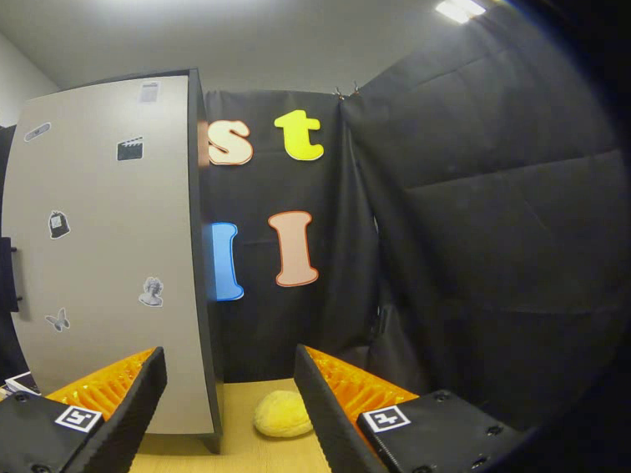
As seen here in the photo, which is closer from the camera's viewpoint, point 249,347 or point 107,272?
point 107,272

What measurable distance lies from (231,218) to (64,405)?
911mm

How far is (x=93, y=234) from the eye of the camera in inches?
12.18

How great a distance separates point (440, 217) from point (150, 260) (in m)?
0.737

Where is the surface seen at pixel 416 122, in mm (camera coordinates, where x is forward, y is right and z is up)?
(785, 369, 416)

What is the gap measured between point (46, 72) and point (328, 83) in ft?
7.607

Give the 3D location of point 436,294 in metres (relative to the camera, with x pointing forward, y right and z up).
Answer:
(0.759, 0.386, -0.194)

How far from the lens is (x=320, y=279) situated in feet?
3.326

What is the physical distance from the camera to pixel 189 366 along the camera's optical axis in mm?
358

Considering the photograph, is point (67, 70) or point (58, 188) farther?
point (67, 70)

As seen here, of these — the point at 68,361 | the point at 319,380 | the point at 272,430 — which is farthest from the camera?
the point at 272,430

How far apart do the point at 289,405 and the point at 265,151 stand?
0.975 m

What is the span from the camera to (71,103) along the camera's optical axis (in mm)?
285

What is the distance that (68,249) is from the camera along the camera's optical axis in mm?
291

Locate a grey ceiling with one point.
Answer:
[264, 32]

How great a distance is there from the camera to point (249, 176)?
968 millimetres

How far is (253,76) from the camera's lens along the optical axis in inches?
44.37

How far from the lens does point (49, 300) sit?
27.2 cm
